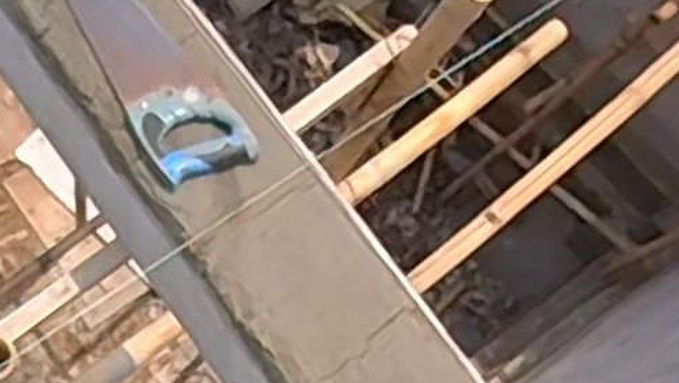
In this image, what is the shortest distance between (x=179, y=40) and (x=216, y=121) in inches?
4.66

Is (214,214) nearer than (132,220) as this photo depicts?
Yes

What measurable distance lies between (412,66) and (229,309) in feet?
2.319

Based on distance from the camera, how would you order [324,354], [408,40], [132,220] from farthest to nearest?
[408,40], [132,220], [324,354]

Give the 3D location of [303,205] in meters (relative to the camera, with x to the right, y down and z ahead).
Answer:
(-0.044, 0.017, 1.290)

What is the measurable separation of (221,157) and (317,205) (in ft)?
0.428

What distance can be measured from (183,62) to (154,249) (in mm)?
261

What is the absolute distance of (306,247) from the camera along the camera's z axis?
1286 millimetres

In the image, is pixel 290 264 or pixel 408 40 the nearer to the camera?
pixel 290 264

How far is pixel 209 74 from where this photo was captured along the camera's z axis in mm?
1306

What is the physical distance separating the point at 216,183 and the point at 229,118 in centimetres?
8.1

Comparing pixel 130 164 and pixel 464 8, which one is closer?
pixel 130 164

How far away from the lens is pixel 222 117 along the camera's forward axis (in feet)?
4.230

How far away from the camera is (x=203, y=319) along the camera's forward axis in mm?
1397

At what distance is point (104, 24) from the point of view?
130.6 cm

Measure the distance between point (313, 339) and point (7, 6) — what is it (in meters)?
0.590

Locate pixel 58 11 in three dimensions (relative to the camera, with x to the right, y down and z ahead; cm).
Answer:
(-35.4, -22.9, 130.8)

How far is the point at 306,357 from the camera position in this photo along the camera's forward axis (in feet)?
4.074

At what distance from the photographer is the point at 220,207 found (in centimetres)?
127.5

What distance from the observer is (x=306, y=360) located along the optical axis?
4.073 feet

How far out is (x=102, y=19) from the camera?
1307 millimetres

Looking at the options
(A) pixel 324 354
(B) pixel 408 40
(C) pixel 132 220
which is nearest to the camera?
(A) pixel 324 354

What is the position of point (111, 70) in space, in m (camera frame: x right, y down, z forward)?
(-0.281, -0.151, 1.291)
